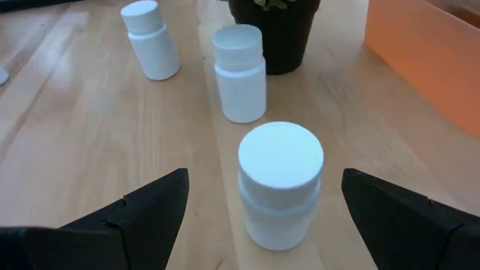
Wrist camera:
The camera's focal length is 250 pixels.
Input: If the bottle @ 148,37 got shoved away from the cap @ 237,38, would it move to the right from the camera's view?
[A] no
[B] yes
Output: A
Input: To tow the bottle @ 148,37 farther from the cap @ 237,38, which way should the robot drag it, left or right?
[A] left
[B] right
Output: A
